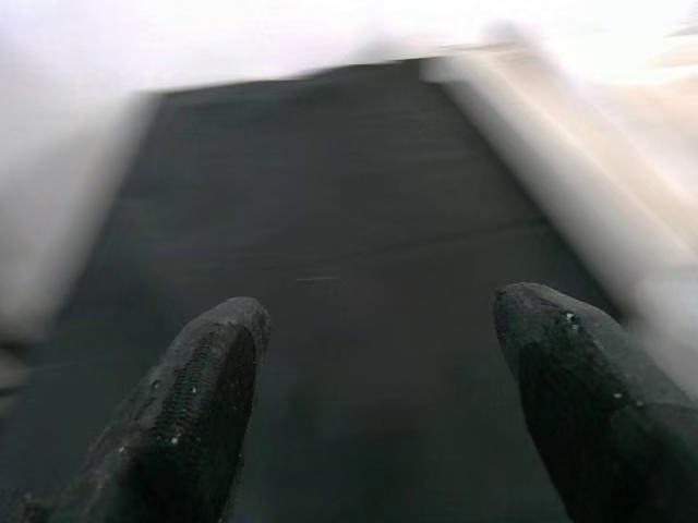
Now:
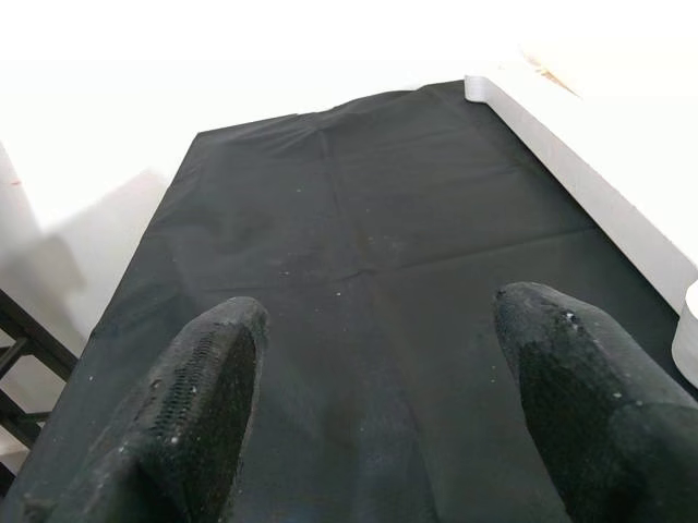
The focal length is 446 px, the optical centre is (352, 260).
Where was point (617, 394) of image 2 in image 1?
on the gripper
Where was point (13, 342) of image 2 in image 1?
out of view
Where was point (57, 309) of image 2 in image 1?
out of view
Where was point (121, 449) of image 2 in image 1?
on the gripper
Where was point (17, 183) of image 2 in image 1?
out of view
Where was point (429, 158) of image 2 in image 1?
[395, 139]
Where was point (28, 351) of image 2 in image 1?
out of view
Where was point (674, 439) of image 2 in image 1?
on the gripper
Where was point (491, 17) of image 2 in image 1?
out of view
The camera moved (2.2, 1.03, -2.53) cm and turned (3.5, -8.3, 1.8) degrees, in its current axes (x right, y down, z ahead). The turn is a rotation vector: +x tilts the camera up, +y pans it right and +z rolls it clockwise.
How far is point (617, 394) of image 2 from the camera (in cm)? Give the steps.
Match in image 1: it moves with the camera, so can't triangulate
Depth ≈ 6.2 cm
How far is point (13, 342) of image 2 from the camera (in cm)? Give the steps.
Match in image 1: out of view, so can't triangulate
Depth ≈ 79.1 cm
